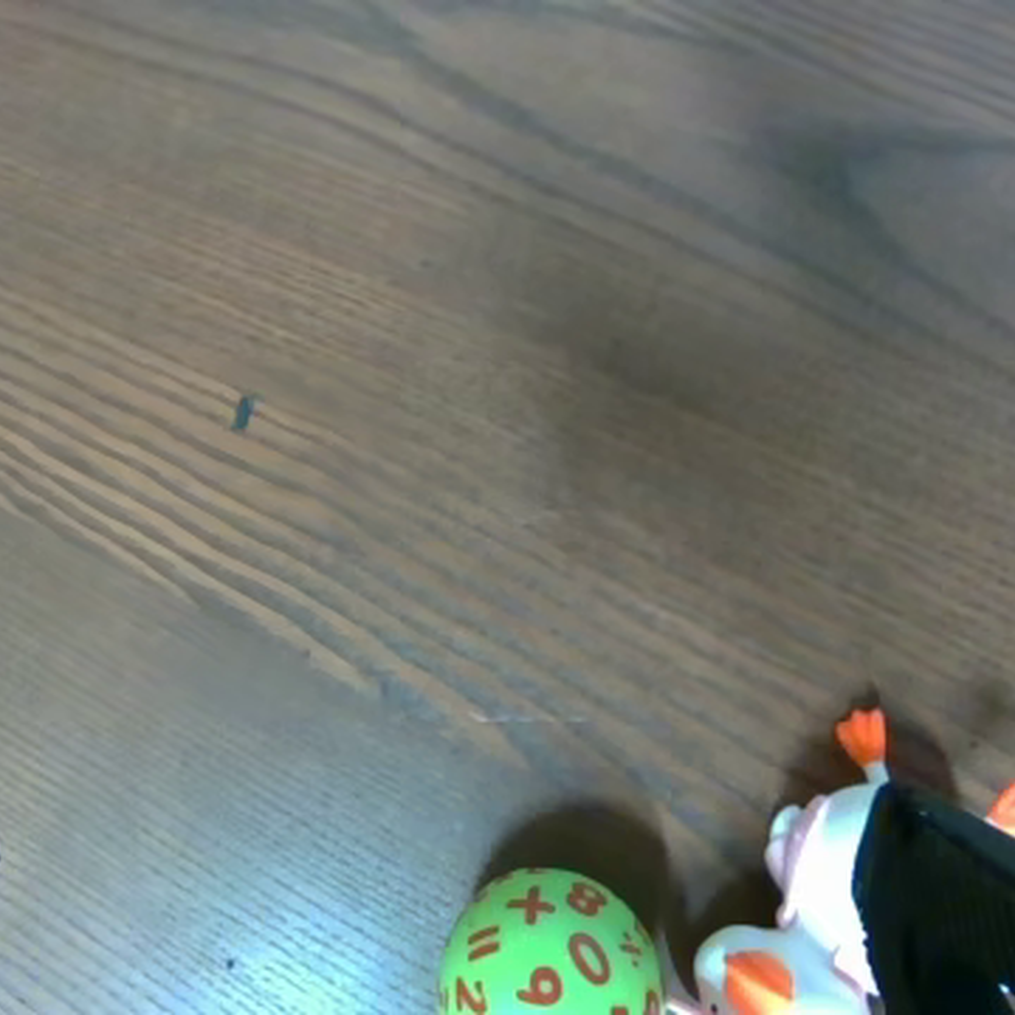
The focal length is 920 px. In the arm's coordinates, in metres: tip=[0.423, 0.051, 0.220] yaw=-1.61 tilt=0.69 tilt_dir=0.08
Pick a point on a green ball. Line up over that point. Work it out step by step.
Green ball: pixel (548, 954)
Spot straight below the gripper: (467, 756)
Error right in the picture ≈ 0.024 m
Error up in the picture ≈ -0.050 m
Picture right, in the arm's axes = (cos(yaw), sin(yaw)) = (cos(-1.61), sin(-1.61)) = (-0.039, -0.999)
Picture up, in the arm's axes = (-sin(yaw), cos(yaw)) = (0.999, -0.039)
Move = error right × picture right + error up × picture up = 0.024 × (-0.039, -0.999) + (-0.050) × (0.999, -0.039) = (-0.051, -0.022) m
Goal = tip + move = (0.423, 0.051) + (-0.051, -0.022) = (0.372, 0.029) m
Distance to move = √((-0.051)² + (-0.022)²) = 0.056 m
Lined up already (within 0.02 m)? 0.056 ≥ 0.02, so no
